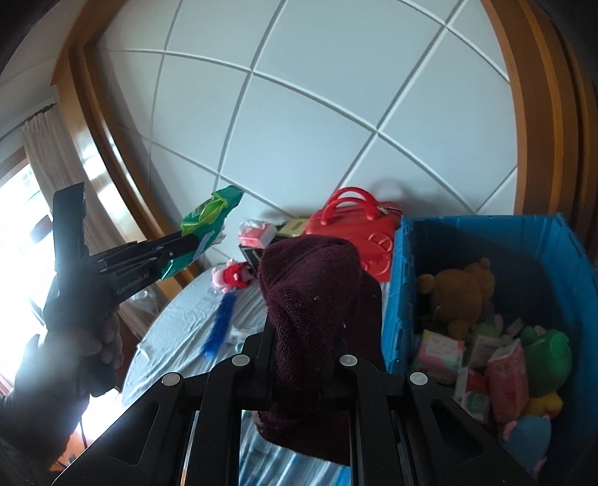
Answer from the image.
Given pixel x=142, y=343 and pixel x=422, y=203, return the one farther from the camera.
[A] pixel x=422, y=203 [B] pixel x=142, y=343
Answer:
[B] pixel x=142, y=343
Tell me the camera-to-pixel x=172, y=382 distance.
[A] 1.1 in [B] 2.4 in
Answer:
[B] 2.4 in
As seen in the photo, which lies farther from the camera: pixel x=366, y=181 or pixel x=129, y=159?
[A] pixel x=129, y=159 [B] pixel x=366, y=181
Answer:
[A] pixel x=129, y=159
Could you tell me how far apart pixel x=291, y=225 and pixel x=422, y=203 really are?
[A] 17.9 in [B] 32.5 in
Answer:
[A] 17.9 in
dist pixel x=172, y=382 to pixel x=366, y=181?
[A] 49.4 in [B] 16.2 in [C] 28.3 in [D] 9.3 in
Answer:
[C] 28.3 in
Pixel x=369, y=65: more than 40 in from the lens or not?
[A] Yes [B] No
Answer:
[B] No
